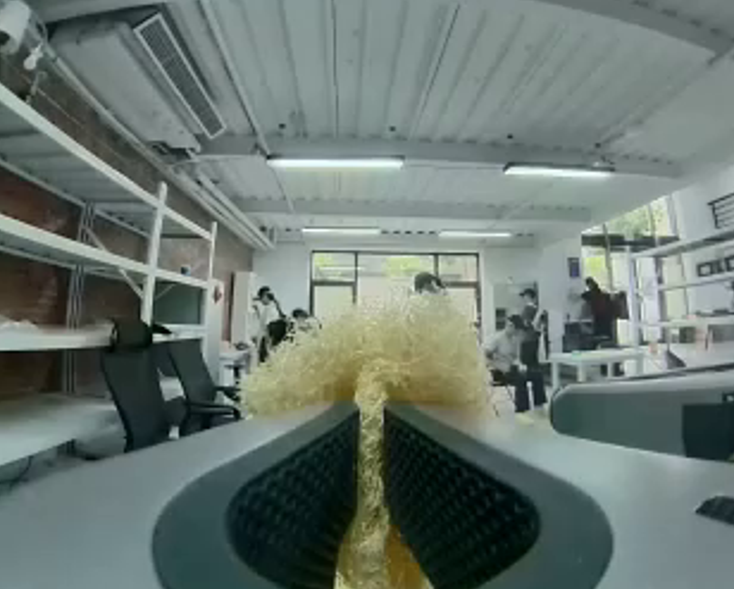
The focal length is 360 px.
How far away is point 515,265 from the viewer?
5090 millimetres

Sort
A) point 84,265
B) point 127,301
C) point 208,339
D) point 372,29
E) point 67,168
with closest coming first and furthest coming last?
point 67,168 < point 372,29 < point 84,265 < point 127,301 < point 208,339

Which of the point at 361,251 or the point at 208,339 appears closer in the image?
the point at 208,339

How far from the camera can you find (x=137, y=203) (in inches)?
83.38

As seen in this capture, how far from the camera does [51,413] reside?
1.529 metres

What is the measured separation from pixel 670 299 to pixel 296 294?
5.094 meters

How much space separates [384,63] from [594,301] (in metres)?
4.469

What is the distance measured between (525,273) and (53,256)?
534.8cm

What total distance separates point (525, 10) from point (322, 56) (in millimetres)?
1369

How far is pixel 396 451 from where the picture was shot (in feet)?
0.344

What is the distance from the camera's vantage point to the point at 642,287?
415.9 cm

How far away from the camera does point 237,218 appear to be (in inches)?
187.31

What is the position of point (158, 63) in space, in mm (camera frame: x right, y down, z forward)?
(-1260, -1330, 1679)

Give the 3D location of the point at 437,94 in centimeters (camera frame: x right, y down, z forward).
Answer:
(57.2, -158.1, 255.7)

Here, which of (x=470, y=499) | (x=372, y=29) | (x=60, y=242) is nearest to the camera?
(x=470, y=499)

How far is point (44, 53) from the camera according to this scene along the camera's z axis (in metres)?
1.317

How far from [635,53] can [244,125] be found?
331.5 centimetres

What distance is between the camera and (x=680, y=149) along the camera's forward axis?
300.7cm

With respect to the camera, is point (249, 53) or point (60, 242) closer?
point (60, 242)

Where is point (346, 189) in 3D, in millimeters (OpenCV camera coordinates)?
(-273, -1398, 4668)

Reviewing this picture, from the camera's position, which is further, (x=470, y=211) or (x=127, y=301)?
(x=470, y=211)

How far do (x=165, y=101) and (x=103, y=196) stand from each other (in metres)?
0.784

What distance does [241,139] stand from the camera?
3180 millimetres
